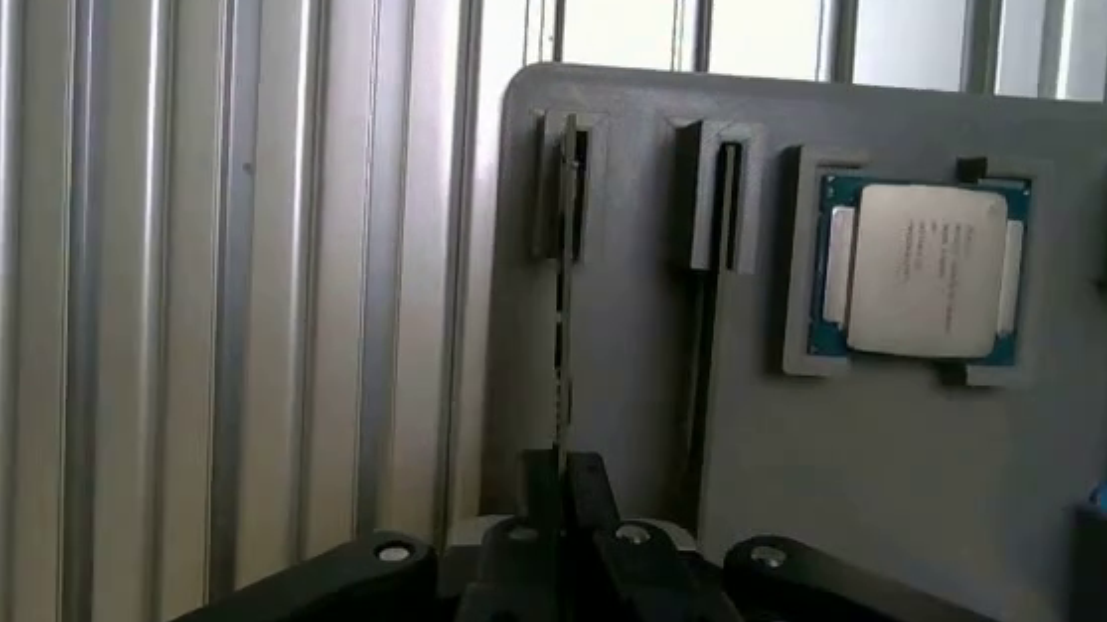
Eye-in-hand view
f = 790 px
I'm curious how wide the processor chip at (927, 271) is.
[1] 2 cm
[2] 4 cm
[2]
I'd like the distance from the camera to the processor chip at (927, 271).
[1] 19 cm
[2] 36 cm
[1]
